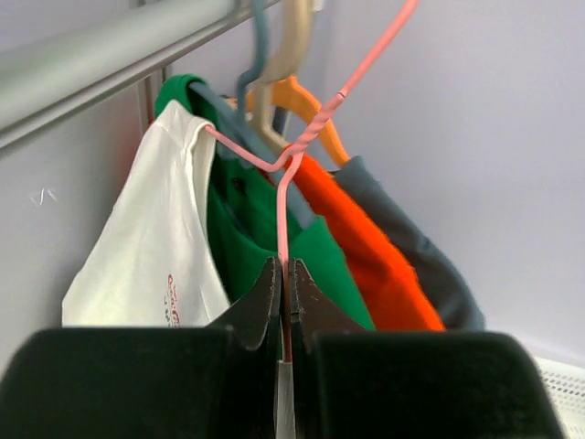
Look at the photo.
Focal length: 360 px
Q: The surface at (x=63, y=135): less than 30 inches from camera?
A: Yes.
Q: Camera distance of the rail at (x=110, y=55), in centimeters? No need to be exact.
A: About 10 centimeters.
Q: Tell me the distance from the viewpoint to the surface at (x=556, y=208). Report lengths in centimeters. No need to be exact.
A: About 41 centimeters.
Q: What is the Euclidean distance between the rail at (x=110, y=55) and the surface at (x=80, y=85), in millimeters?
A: About 15 millimeters.
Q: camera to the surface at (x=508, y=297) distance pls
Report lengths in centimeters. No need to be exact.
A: About 53 centimeters.
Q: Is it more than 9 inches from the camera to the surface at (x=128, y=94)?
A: Yes.
